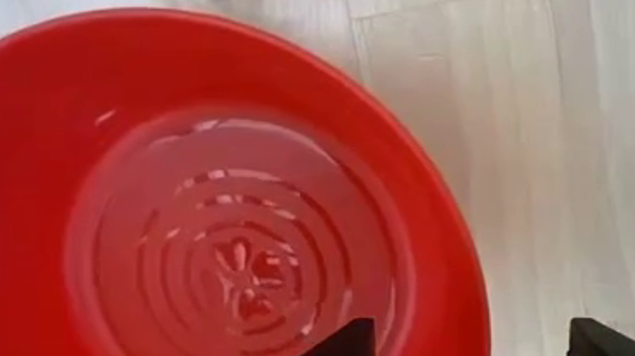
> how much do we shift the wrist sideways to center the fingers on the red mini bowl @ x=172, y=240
Measured sideways from the fingers, the position of the red mini bowl @ x=172, y=240 is 0.071 m left.
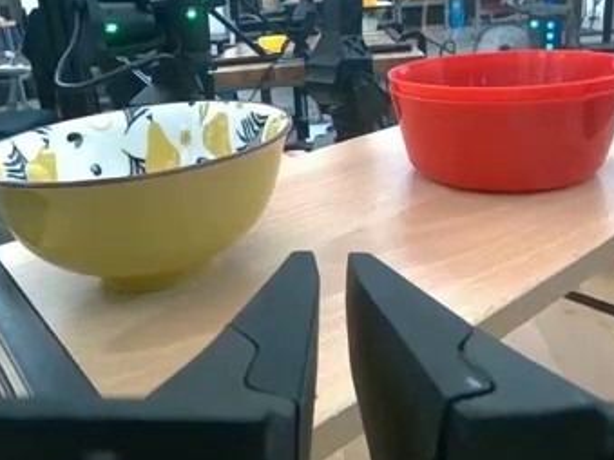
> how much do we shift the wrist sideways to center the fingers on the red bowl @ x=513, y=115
Measured sideways from the fingers, the position of the red bowl @ x=513, y=115 is 0.092 m right.
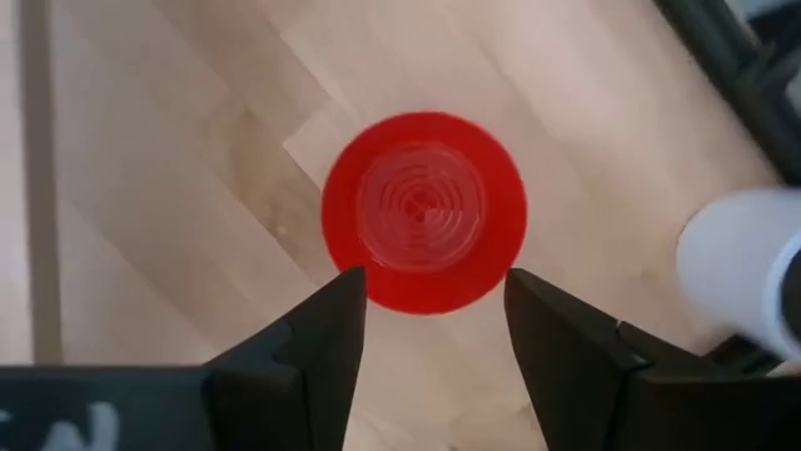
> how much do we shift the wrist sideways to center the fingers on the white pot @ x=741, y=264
Measured sideways from the fingers, the position of the white pot @ x=741, y=264 is 0.198 m right.
